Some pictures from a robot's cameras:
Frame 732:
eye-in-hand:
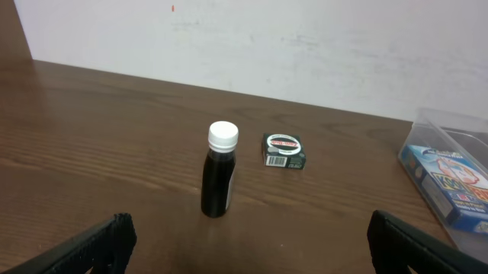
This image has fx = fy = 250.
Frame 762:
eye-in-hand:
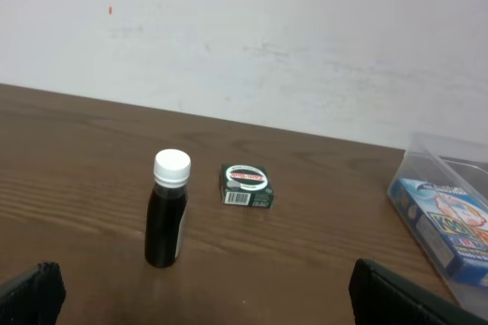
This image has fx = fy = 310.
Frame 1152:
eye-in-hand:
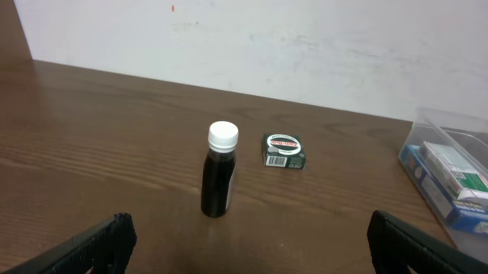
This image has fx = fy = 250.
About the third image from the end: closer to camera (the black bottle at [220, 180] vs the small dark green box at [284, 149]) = black bottle
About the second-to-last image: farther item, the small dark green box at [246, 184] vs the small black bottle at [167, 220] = small dark green box
